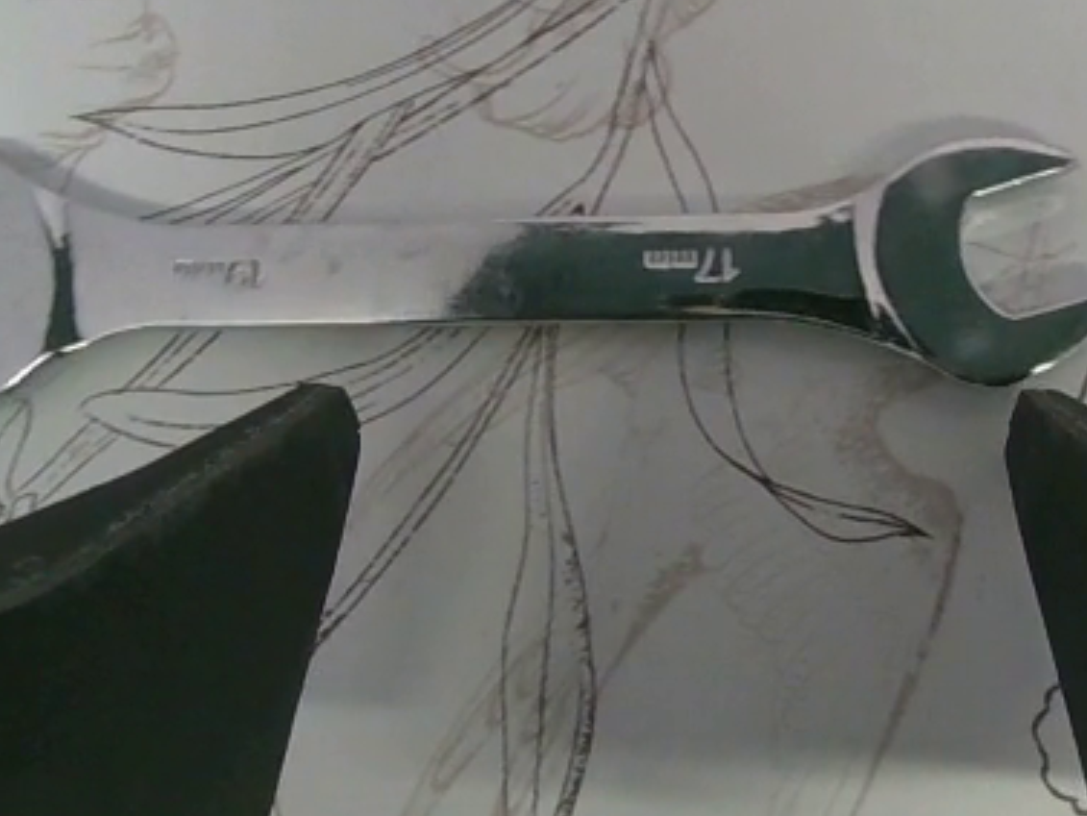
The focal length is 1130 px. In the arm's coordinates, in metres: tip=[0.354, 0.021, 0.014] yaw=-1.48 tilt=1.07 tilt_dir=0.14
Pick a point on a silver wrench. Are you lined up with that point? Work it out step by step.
Silver wrench: pixel (70, 272)
Going straight down, the gripper lands at: (651, 415)
Error right in the image ≈ -0.086 m
Error up in the image ≈ 0.021 m
Image right, in the arm's axes = (cos(yaw), sin(yaw)) = (cos(-1.48), sin(-1.48)) = (0.091, -0.996)
Image up, in the arm's axes = (-sin(yaw), cos(yaw)) = (0.996, 0.091)
Move = error right × image right + error up × image up = -0.086 × (0.091, -0.996) + 0.021 × (0.996, 0.091) = (0.013, 0.088) m
Target = tip + move = (0.354, 0.021) + (0.013, 0.088) = (0.367, 0.109) m
Distance to move = √(0.013² + 0.088²) = 0.089 m
Lined up (within 0.02 m)? 0.089 ≥ 0.02, so no
